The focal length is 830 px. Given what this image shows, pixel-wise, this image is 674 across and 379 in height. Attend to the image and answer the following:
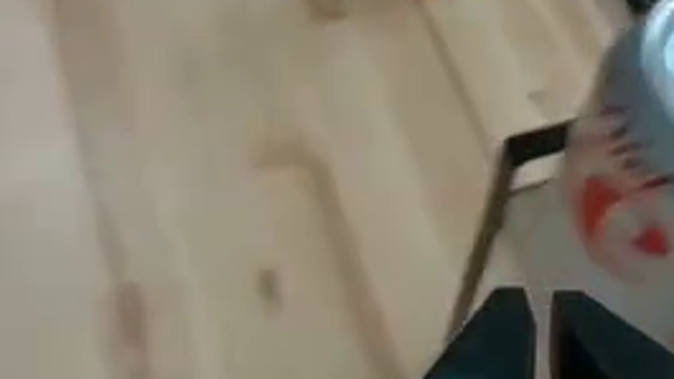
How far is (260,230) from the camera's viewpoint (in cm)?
44.9

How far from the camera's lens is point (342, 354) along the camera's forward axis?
0.412m

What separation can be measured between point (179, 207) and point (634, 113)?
1.059ft

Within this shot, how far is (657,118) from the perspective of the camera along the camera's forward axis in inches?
6.34

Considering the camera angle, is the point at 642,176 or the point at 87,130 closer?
the point at 642,176

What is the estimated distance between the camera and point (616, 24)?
53.1 centimetres

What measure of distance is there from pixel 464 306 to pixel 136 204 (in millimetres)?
194

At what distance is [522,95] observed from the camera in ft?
1.633

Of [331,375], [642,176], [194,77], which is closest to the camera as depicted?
[642,176]

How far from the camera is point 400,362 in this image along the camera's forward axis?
410 millimetres

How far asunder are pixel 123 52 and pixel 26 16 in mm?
63

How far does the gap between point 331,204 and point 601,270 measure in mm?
264

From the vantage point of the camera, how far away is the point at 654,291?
0.630 ft

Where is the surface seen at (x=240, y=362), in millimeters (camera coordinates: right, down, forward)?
(-44, 83, 411)

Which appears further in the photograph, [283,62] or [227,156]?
[283,62]

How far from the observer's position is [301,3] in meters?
0.534

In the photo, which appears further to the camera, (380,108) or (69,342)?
(380,108)

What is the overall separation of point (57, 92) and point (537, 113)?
275 mm

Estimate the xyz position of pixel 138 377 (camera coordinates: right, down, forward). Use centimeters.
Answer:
(-9.0, 8.8, 40.7)

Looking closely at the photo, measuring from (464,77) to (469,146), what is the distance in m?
0.051

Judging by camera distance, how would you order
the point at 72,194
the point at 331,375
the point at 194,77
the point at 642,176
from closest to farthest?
the point at 642,176, the point at 331,375, the point at 72,194, the point at 194,77

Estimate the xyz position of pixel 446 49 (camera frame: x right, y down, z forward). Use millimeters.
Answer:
(70, -88, 516)

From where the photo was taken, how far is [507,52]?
51.6 cm
